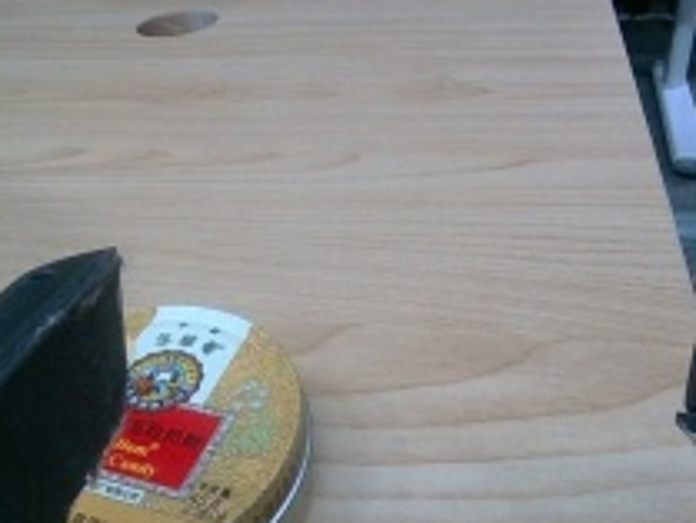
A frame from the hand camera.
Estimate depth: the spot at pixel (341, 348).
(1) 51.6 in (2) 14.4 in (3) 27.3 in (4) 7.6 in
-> 4
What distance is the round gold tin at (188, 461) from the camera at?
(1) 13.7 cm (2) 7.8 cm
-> 1
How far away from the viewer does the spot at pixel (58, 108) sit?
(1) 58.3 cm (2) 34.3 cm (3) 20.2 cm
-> 2
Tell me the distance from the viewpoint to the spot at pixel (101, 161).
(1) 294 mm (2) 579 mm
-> 1
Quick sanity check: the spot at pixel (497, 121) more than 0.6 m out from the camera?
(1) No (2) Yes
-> 1
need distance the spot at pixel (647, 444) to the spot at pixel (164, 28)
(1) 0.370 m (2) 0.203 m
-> 1
